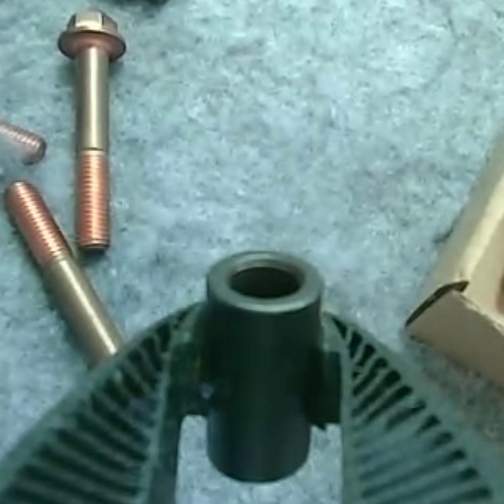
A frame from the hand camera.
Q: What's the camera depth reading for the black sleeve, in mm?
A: 111 mm
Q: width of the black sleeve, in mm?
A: 20 mm
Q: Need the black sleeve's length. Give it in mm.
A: 38 mm
